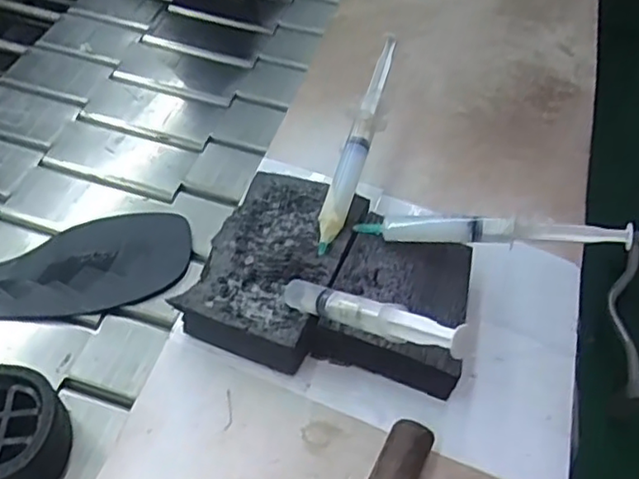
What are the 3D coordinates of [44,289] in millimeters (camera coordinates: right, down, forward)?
(-203, 37, 479)

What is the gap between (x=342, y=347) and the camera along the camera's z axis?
1.282 feet

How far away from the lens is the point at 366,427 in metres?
0.377

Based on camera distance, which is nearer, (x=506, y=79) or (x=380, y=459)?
(x=380, y=459)

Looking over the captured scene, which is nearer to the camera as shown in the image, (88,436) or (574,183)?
(88,436)

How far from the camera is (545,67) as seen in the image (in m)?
0.597

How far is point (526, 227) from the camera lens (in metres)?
0.396

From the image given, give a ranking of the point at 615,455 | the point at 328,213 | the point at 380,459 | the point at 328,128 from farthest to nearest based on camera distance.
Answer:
the point at 615,455
the point at 328,128
the point at 328,213
the point at 380,459

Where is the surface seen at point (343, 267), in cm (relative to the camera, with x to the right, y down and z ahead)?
(1.5, 1.7, 40.5)

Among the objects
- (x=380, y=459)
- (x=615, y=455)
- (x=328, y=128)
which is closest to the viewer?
(x=380, y=459)

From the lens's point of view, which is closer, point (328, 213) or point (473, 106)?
point (328, 213)

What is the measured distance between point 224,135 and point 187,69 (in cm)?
12.8

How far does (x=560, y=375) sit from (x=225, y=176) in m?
0.314

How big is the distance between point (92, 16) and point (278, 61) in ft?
0.711

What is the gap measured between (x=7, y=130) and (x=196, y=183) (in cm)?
18.5

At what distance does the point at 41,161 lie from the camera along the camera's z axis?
1.857ft

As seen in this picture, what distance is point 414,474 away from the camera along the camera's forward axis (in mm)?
348

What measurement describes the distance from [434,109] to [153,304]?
27.7cm

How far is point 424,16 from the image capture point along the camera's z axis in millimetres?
665

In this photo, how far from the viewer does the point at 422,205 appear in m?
0.490

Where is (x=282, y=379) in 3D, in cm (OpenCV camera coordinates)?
(-2.2, 8.4, 39.1)

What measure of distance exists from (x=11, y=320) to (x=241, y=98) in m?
0.295

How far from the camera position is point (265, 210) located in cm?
43.2
